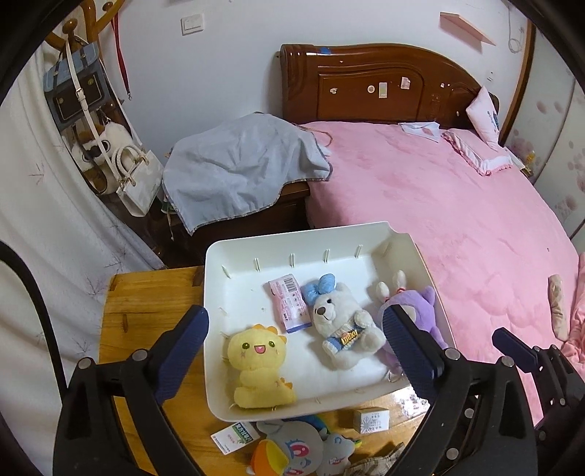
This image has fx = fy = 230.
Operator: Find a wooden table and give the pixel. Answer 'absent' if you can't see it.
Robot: (146, 300)
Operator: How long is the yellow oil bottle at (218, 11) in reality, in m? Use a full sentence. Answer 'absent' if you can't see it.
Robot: absent
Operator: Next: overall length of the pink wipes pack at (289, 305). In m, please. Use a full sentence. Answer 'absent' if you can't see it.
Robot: The actual length of the pink wipes pack at (289, 305) is close to 0.087m.
